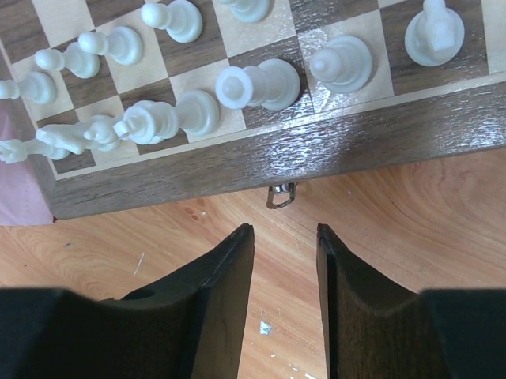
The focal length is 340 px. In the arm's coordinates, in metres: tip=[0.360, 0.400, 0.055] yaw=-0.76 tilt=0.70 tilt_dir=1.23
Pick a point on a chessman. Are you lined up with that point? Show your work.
Chessman: pixel (262, 84)
Where the gripper would land, going straight down: (304, 213)
Offset right in the image ≈ 0.005 m, ignoring height (the point only appears left of the landing spot because of the viewpoint)
Offset up in the image ≈ 0.060 m
Image right, in the arm's axes = (cos(yaw), sin(yaw)) = (cos(-0.76), sin(-0.76)) = (0.725, -0.689)
Image up, in the arm's axes = (-sin(yaw), cos(yaw)) = (0.689, 0.725)
Move = offset right · image right + offset up · image up = 0.005 · (0.725, -0.689) + 0.060 · (0.689, 0.725) = (0.045, 0.040) m
New position = tip + move = (0.360, 0.400) + (0.045, 0.040) = (0.405, 0.440) m
Distance to move = √(0.045² + 0.040²) = 0.060 m
Lined up (within 0.02 m)? 0.060 ≥ 0.02, so no
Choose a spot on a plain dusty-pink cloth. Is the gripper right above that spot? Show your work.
Plain dusty-pink cloth: pixel (4, 197)
Where the gripper would land, going straight down: (304, 213)
Offset right in the image ≈ -0.202 m
Offset up in the image ≈ -0.005 m, ignoring height (the point only appears above the landing spot because of the viewpoint)
Image right, in the arm's axes = (cos(yaw), sin(yaw)) = (cos(-0.76), sin(-0.76)) = (0.725, -0.689)
Image up, in the arm's axes = (-sin(yaw), cos(yaw)) = (0.689, 0.725)
Move = offset right · image right + offset up · image up = -0.202 · (0.725, -0.689) + (-0.005) · (0.689, 0.725) = (-0.150, 0.136) m
New position = tip + move = (0.360, 0.400) + (-0.150, 0.136) = (0.210, 0.536) m
Distance to move = √((-0.150)² + 0.136²) = 0.202 m
Lined up (within 0.02 m)? 0.202 ≥ 0.02, so no
